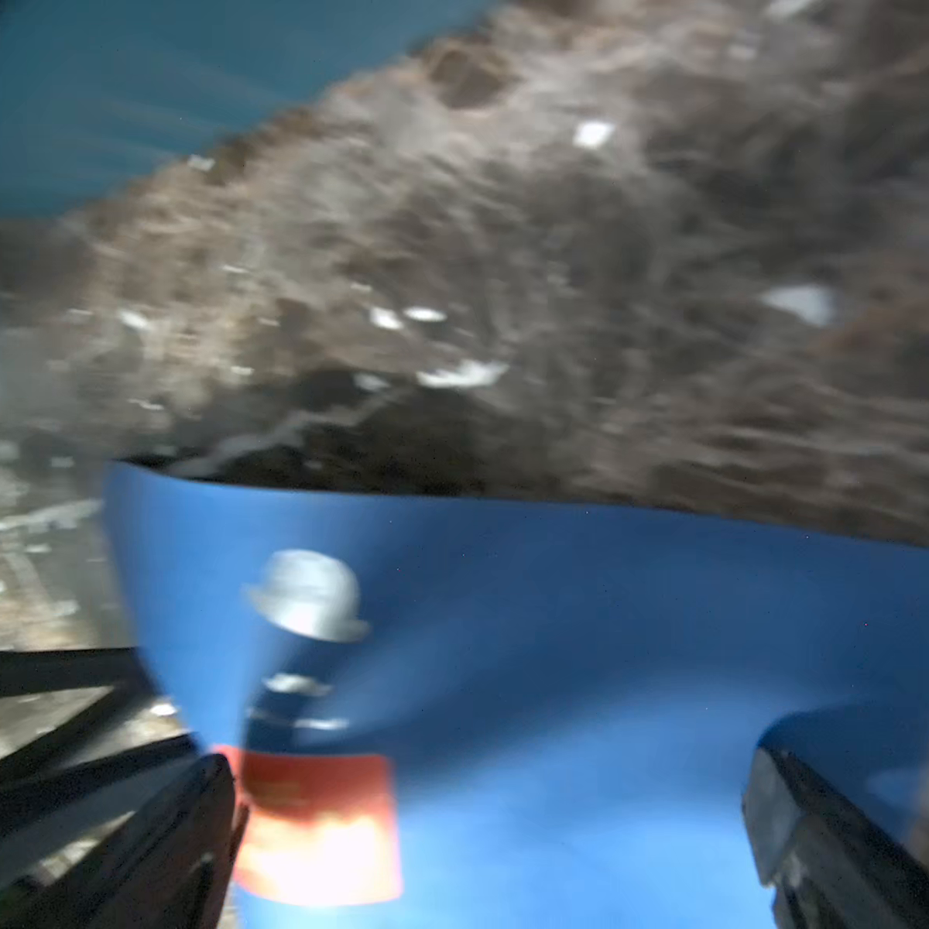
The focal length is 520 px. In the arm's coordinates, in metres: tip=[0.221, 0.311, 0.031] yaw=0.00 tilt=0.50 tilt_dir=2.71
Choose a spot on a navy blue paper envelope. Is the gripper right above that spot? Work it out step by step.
Navy blue paper envelope: at (562, 659)
Spot straight below the gripper: (525, 722)
Gap right in the image ≈ 0.007 m
Gap up in the image ≈ 0.014 m
Image right, in the arm's axes = (cos(yaw), sin(yaw)) = (cos(0.00), sin(0.00)) = (1.000, 0.000)
Image up, in the arm's axes = (-sin(yaw), cos(yaw)) = (0.000, 1.000)
Move = gap right * image right + gap up * image up = 0.007 * (1.000, 0.000) + 0.014 * (0.000, 1.000) = (0.007, 0.014) m
New position = tip + move = (0.221, 0.311) + (0.007, 0.014) = (0.228, 0.325) m
Length of the move = sqrt(0.007^2 + 0.014^2) = 0.016 m
Lined up (within 0.02 m)? 0.016 < 0.02, so yes
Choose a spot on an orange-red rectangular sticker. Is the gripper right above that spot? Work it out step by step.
Orange-red rectangular sticker: at (289, 853)
Spot straight below the gripper: (525, 722)
Gap right in the image ≈ -0.049 m
Gap up in the image ≈ -0.037 m
Image right, in the arm's axes = (cos(yaw), sin(yaw)) = (cos(0.00), sin(0.00)) = (1.000, 0.000)
Image up, in the arm's axes = (-sin(yaw), cos(yaw)) = (0.000, 1.000)
Move = gap right * image right + gap up * image up = -0.049 * (1.000, 0.000) + (-0.037) * (0.000, 1.000) = (-0.049, -0.037) m
New position = tip + move = (0.221, 0.311) + (-0.049, -0.037) = (0.172, 0.274) m
Length of the move = sqrt((-0.049)^2 + (-0.037)^2) = 0.061 m
Lined up (within 0.02 m)? 0.061 >= 0.02, so no
